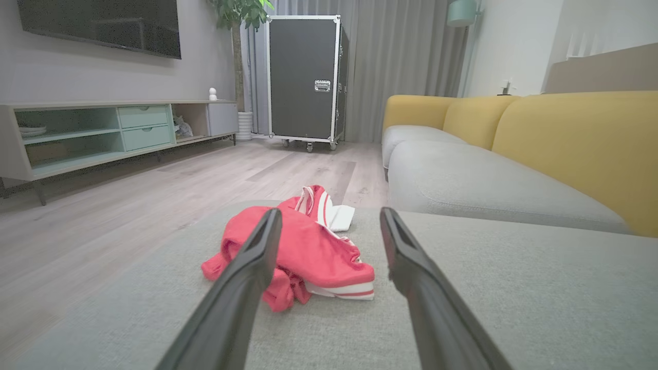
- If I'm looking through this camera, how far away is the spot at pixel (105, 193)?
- 141.2 cm.
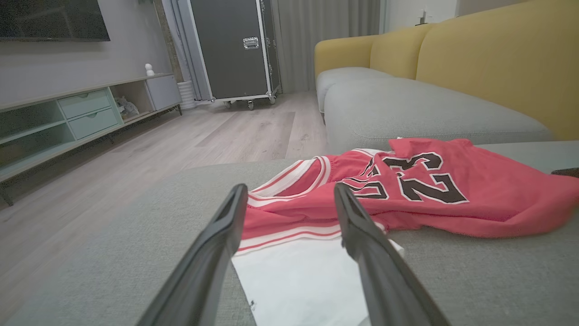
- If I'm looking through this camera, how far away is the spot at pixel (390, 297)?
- 6.3 cm.
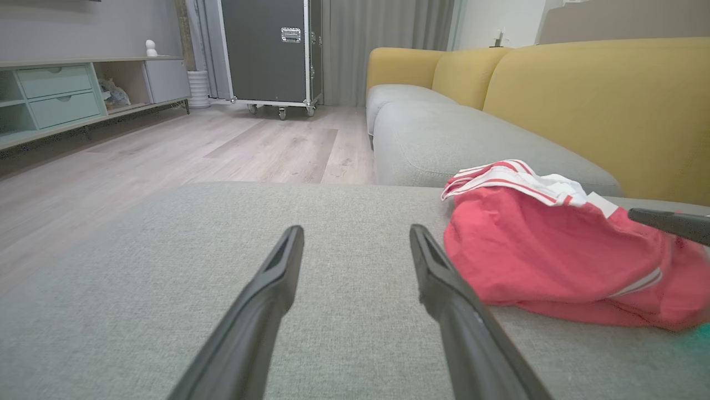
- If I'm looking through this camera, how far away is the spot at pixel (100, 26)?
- 187.6 cm.
